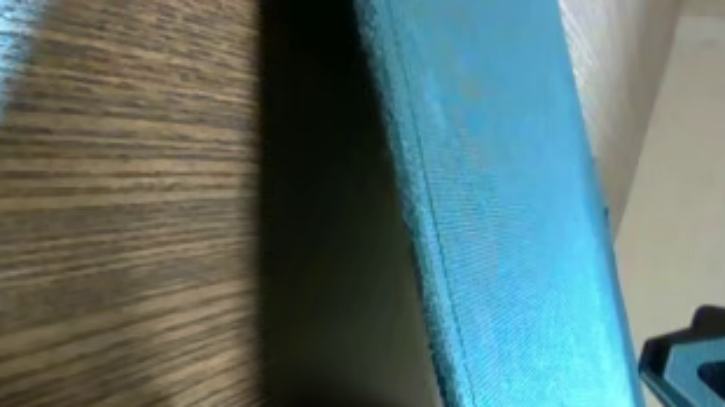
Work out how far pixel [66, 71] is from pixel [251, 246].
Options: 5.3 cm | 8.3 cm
5.3 cm

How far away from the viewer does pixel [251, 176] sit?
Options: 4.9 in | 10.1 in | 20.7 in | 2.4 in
4.9 in

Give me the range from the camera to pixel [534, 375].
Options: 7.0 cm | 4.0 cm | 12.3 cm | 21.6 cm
12.3 cm

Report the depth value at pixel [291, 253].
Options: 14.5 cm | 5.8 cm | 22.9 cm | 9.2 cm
14.5 cm

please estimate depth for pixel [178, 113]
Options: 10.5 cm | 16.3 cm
10.5 cm

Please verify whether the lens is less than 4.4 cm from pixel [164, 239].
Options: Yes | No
No

